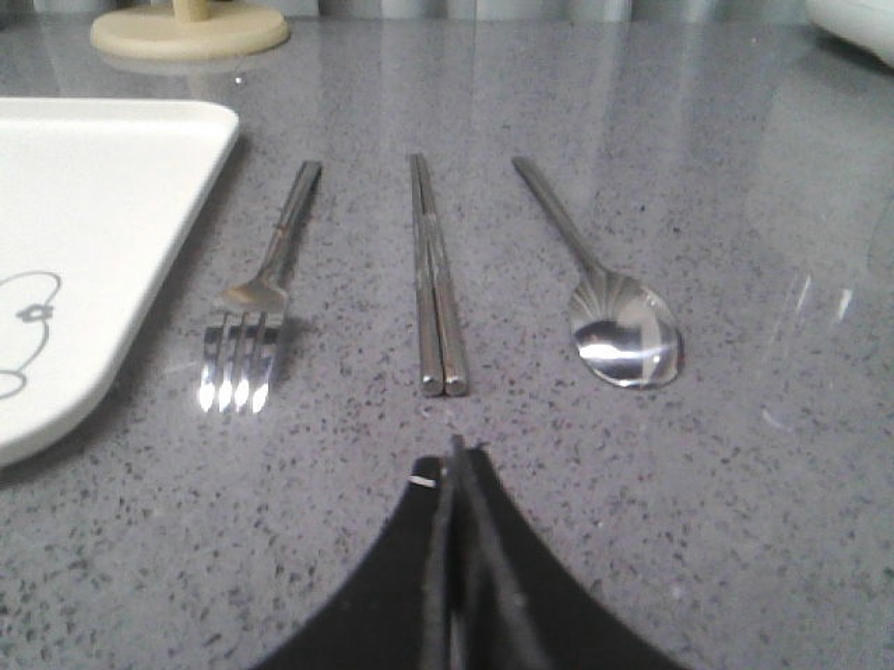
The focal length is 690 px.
From the hand's current position, the fork seen at 259,302 is to the left.
Moving straight along its axis, the tool tip reaches the level of the fork seen at 259,302 after 11.2 centimeters.
